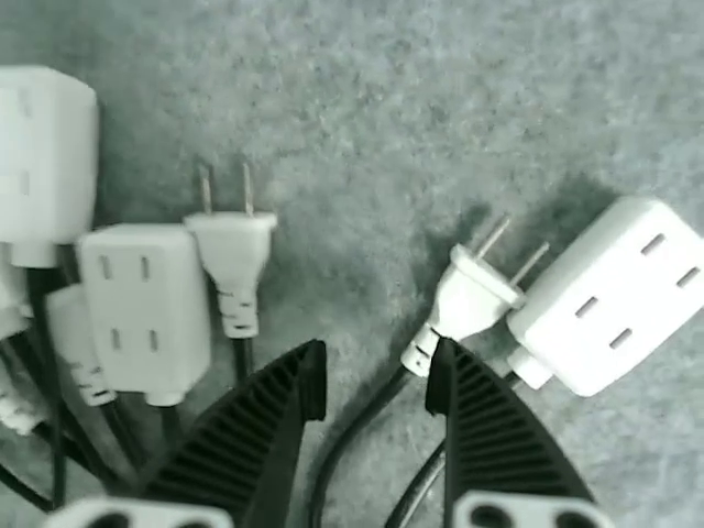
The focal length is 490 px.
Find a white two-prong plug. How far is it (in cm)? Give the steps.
Pixel: (233, 239)
Opposite edges: (201, 259), (271, 234)
Apparent span = sqrt((271 - 201)**2 + (259 - 234)**2) = 74 px
Real span ~ 2.3 cm
Distance = focal length * real span / apparent span = 490 * 2.3 / 74 = 15.2 cm
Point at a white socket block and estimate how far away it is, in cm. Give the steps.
Pixel: (143, 274)
Opposite edges: (134, 224), (166, 405)
Apparent span = sqrt((166 - 134)**2 + (405 - 224)**2) = 184 px
Real span ~ 5.6 cm
Distance = focal length * real span / apparent span = 490 * 5.6 / 184 = 14.9 cm
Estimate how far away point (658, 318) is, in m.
0.12
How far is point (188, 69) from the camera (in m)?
0.15
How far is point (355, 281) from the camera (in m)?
0.15
